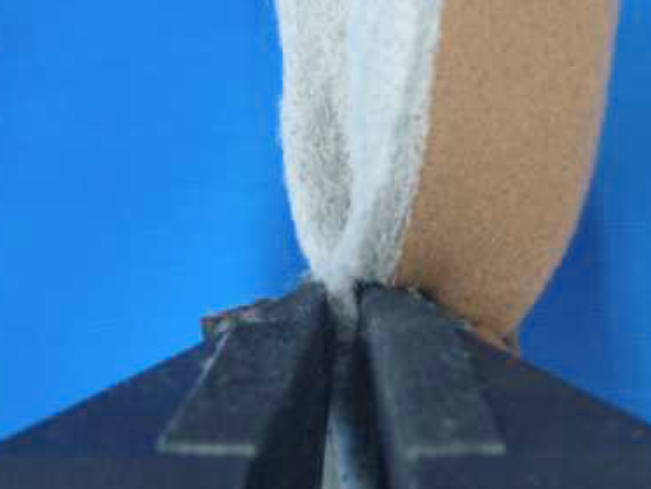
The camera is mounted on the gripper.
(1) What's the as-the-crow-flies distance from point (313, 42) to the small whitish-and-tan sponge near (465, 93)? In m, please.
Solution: 0.025 metres.
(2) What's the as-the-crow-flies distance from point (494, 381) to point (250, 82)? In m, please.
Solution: 0.105 metres.
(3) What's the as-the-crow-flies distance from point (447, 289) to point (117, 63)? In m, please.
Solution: 0.076 metres.
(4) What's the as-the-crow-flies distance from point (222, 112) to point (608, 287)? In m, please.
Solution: 0.071 metres.
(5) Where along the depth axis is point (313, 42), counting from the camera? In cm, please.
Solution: 16.0 centimetres.
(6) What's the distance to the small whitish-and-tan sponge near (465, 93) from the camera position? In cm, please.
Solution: 14.8 centimetres.
